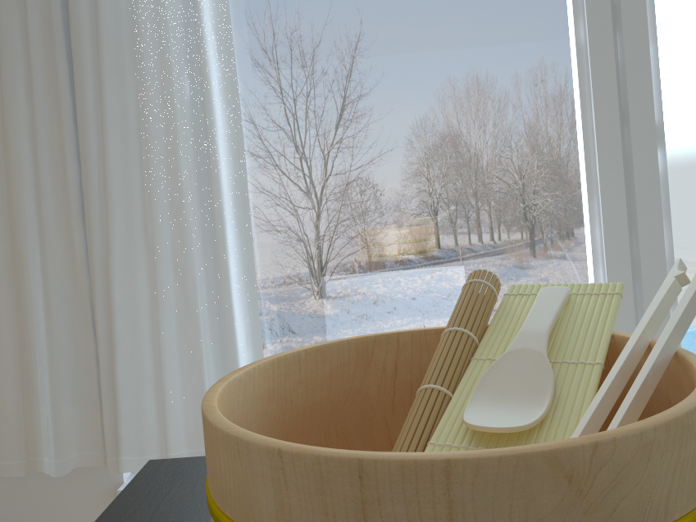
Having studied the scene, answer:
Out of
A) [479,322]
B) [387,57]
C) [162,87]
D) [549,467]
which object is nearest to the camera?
[549,467]

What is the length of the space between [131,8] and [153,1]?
0.06 m

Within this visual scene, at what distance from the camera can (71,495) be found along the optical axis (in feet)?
6.34

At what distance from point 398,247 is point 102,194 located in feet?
2.49

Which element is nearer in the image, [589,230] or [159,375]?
[159,375]

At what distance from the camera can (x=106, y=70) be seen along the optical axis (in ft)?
5.67

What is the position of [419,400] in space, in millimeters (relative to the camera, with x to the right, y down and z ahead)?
(61, 118, 625)

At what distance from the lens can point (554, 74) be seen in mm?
1867

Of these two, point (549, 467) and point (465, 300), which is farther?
point (465, 300)

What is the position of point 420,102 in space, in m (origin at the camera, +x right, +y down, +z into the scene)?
(0.19, -0.42, 1.89)

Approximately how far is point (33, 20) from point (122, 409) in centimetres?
97

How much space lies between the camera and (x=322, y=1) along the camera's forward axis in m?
1.88

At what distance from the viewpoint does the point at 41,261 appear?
180 centimetres

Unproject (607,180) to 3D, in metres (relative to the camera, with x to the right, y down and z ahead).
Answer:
(0.67, -0.21, 1.85)

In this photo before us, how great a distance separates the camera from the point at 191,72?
1790 millimetres

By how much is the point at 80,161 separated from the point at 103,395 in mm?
568

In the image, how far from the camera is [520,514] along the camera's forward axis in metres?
0.38

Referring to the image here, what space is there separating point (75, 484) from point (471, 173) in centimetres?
131

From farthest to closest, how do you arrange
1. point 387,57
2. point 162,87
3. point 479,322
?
point 387,57, point 162,87, point 479,322

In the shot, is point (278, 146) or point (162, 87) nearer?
point (162, 87)

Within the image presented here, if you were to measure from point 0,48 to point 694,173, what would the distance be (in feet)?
5.86

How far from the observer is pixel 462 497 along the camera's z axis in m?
0.38

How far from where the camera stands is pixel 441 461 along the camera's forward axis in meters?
0.38
